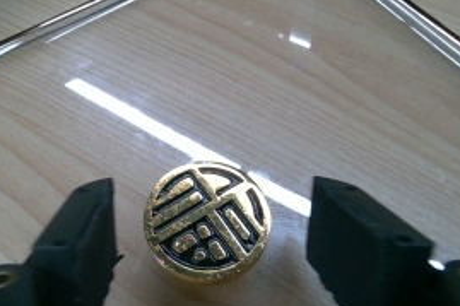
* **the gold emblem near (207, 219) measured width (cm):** 3.2
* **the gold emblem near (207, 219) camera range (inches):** 3.8
